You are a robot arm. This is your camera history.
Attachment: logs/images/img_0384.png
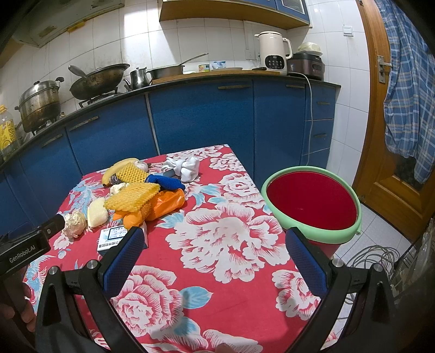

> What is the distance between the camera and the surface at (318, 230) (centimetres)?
Roughly 22.3cm.
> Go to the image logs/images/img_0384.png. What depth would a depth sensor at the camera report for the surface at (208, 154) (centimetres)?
Somewhere near 50.4cm.
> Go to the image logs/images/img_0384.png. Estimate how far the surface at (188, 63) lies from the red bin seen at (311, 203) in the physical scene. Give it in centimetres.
Around 109.8cm.
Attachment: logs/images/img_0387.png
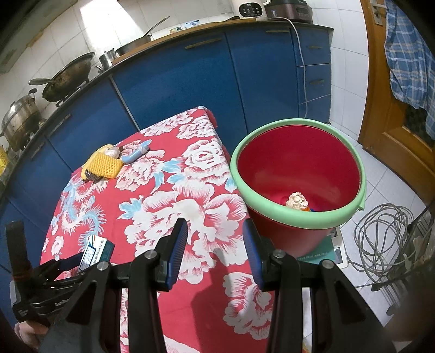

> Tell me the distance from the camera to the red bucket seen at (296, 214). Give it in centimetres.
That's 17.6cm.
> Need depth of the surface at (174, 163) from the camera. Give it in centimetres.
Approximately 30.4cm.
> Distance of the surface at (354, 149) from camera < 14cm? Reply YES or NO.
NO.
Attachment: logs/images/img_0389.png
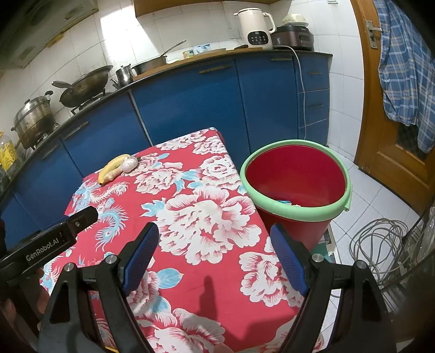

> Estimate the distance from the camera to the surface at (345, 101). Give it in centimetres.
It's about 82.3cm away.
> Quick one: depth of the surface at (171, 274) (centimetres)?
19.3cm, roughly.
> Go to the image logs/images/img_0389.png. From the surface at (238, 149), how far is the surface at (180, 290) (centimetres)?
About 78.2cm.
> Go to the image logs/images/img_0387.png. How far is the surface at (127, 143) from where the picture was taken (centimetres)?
Maybe 45.0cm.
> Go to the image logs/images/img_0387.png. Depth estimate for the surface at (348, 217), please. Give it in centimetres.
Around 16.7cm.
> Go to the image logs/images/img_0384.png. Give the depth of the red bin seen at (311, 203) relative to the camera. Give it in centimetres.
Close to 43.3cm.
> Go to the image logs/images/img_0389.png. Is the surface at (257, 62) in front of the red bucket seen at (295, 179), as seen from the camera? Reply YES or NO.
NO.
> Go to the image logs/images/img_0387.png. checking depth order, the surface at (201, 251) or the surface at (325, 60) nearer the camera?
the surface at (201, 251)
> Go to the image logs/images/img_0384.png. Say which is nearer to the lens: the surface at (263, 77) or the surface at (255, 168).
The surface at (263, 77) sits closer.
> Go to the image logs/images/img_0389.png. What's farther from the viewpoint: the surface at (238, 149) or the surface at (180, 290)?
The surface at (238, 149) is further.
